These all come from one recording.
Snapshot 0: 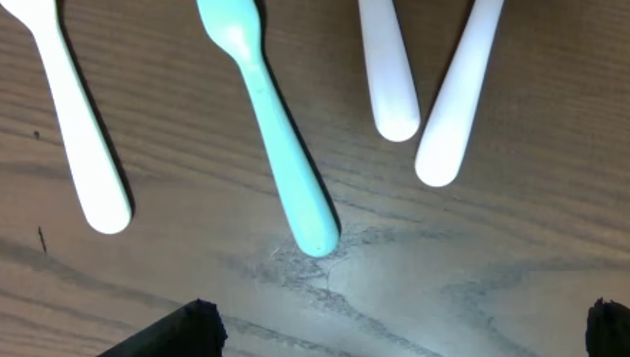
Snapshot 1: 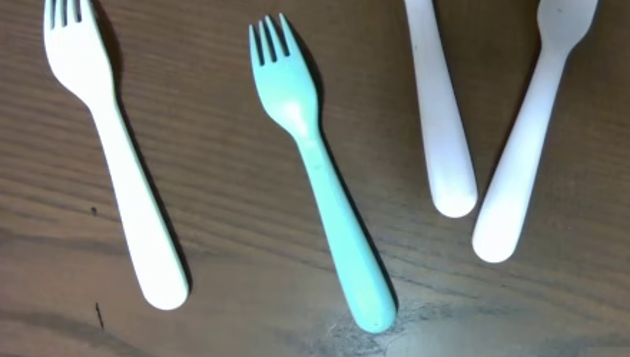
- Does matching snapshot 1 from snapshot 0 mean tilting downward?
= no
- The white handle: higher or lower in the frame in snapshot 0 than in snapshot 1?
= higher
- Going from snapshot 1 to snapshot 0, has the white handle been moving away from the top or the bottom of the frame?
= the bottom
